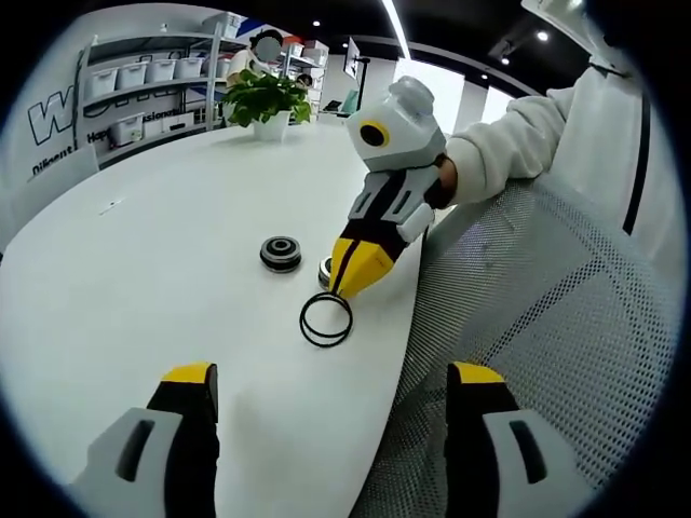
Work out which of the point at (x=299, y=84) and the point at (x=332, y=72) is closer to the camera. -> point at (x=299, y=84)
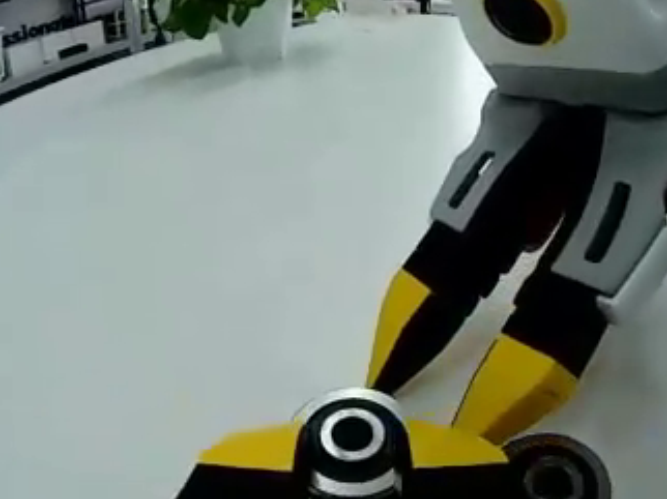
Work out which of the point at (x=349, y=382) and the point at (x=106, y=123) is closer to the camera. -> point at (x=349, y=382)
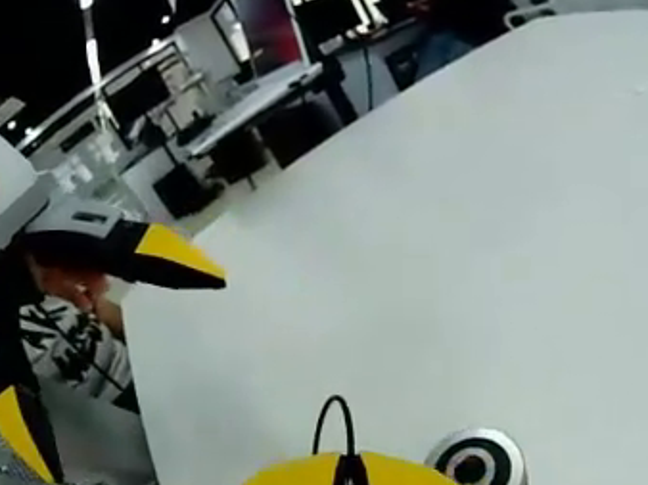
Work out which of the point at (x=390, y=10) and the point at (x=194, y=16) is closer to the camera. -> point at (x=390, y=10)
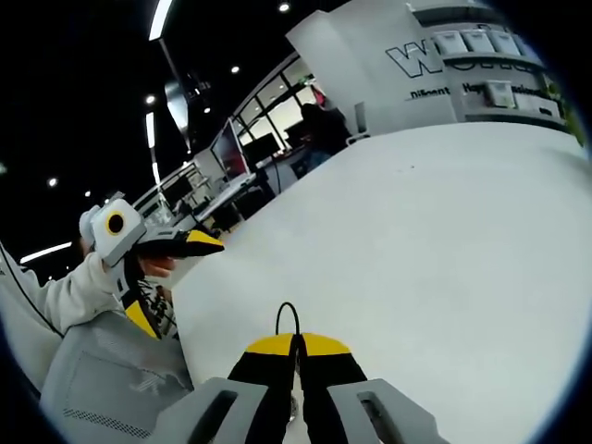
Work out which of the point at (x=425, y=191) and the point at (x=243, y=187) is closer to the camera. -> point at (x=425, y=191)
